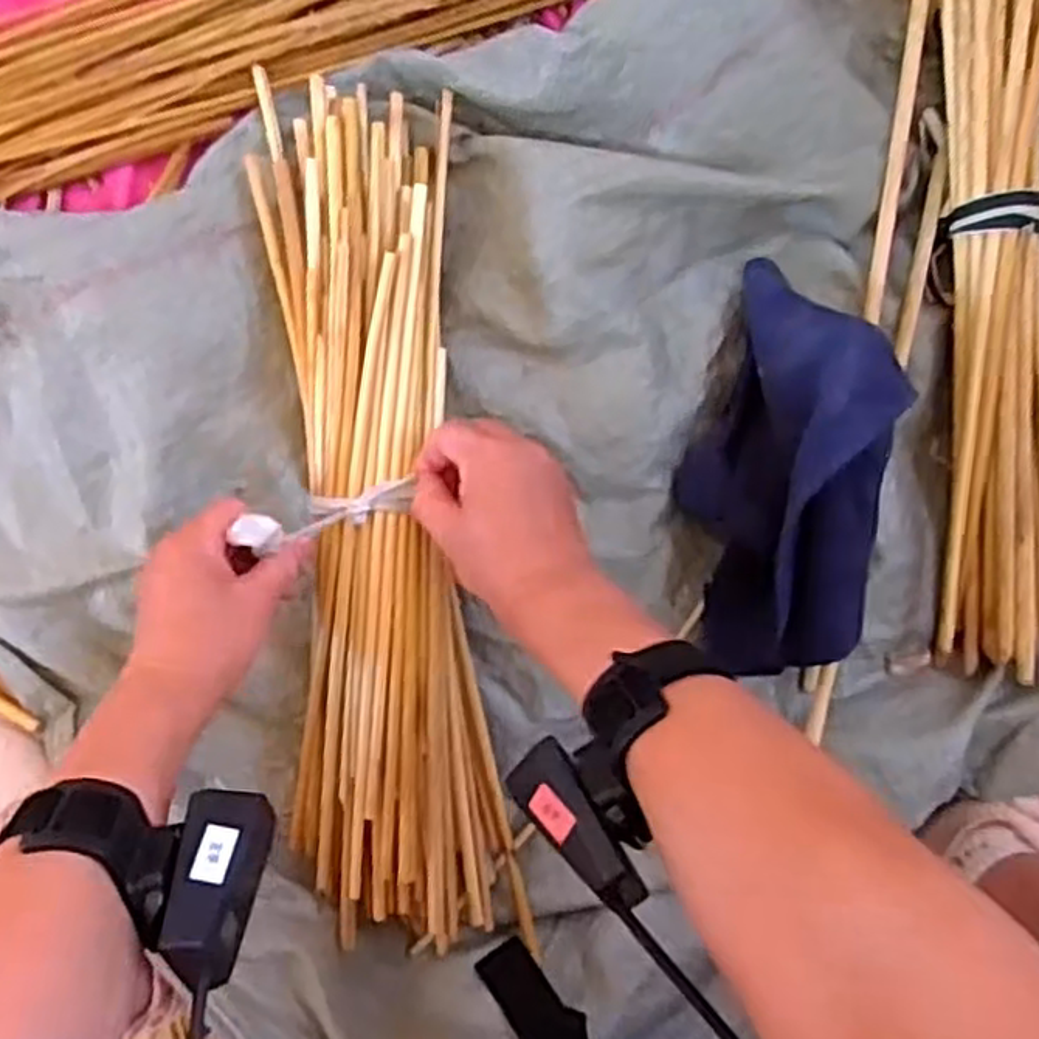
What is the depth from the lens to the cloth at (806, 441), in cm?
54.7
